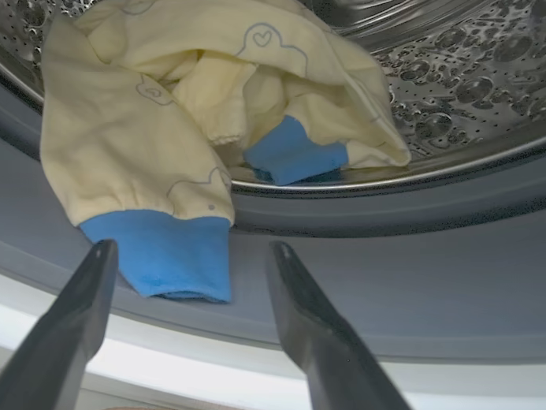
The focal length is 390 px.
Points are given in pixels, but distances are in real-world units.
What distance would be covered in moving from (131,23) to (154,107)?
63 millimetres

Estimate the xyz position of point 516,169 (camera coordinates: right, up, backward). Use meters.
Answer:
(0.101, 0.015, -0.184)

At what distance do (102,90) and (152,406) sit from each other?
264 mm

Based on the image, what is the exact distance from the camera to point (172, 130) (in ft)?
0.742

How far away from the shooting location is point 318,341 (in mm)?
78

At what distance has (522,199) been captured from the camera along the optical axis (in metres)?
0.177

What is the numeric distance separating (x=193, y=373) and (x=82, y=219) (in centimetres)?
13.7

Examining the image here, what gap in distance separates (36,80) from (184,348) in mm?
186

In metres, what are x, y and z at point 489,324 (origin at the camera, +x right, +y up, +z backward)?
(0.076, -0.043, -0.155)

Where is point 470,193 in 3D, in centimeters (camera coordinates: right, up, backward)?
(8.8, 0.5, -19.6)

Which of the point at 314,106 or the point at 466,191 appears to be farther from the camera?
the point at 314,106

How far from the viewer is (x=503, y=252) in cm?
16.8

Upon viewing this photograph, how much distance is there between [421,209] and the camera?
206 mm

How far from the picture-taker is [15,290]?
0.678 feet

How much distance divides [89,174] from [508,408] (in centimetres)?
23.8

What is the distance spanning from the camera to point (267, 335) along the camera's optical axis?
0.612 ft

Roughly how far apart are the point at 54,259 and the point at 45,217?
0.072 ft

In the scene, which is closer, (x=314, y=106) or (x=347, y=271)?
(x=347, y=271)

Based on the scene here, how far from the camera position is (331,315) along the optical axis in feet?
0.267

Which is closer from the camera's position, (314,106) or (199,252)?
(199,252)

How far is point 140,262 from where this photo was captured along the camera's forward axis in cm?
17.9
